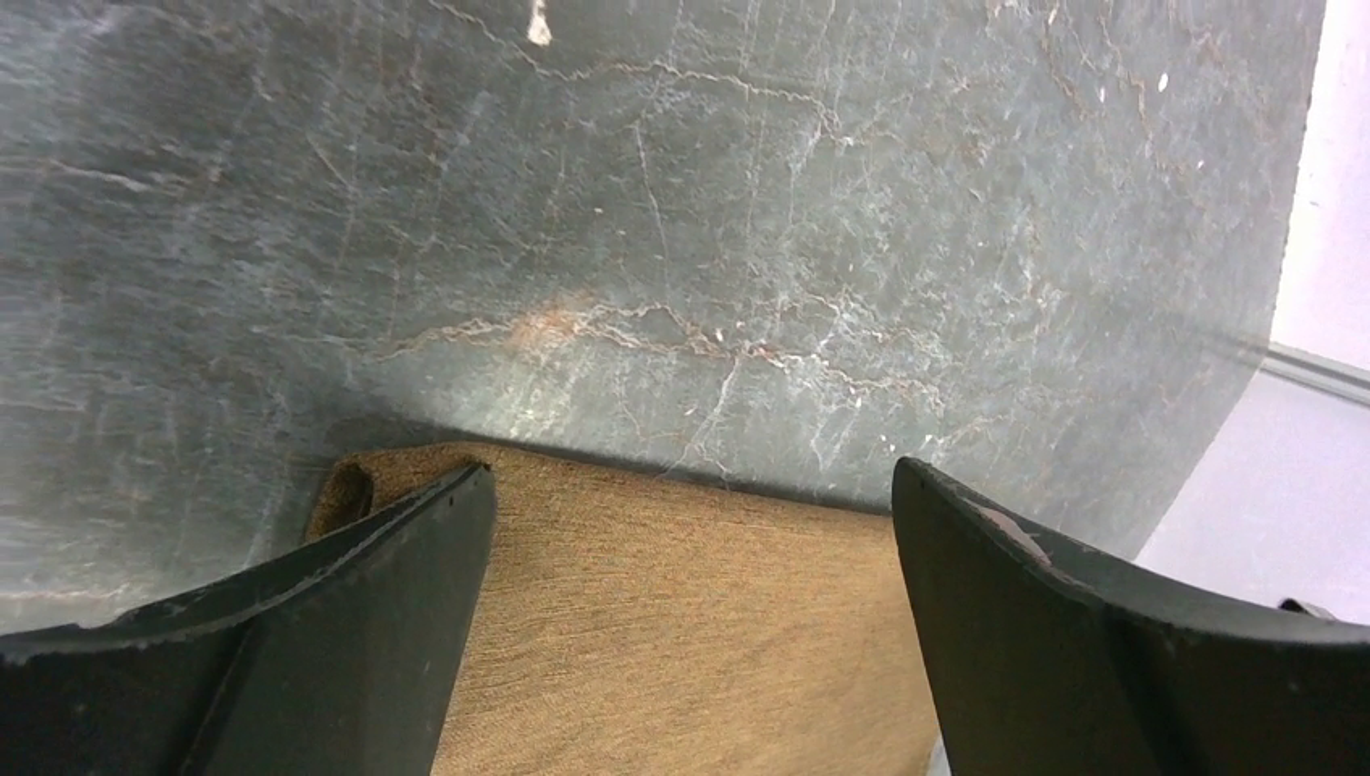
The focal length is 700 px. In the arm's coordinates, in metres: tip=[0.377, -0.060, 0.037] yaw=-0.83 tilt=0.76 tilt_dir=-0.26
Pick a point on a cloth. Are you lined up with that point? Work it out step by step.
Cloth: at (692, 645)
Spot straight below the gripper: (610, 421)
Error right in the image ≈ 0.027 m
Error up in the image ≈ -0.101 m
Image right, in the arm's axes = (cos(yaw), sin(yaw)) = (cos(-0.83), sin(-0.83)) = (0.675, -0.738)
Image up, in the arm's axes = (-sin(yaw), cos(yaw)) = (0.738, 0.675)
Move = error right * image right + error up * image up = 0.027 * (0.675, -0.738) + (-0.101) * (0.738, 0.675) = (-0.056, -0.088) m
New position = tip + move = (0.377, -0.060) + (-0.056, -0.088) = (0.321, -0.148) m
Distance to move = sqrt((-0.056)^2 + (-0.088)^2) = 0.104 m
Lined up (within 0.02 m)? 0.104 >= 0.02, so no
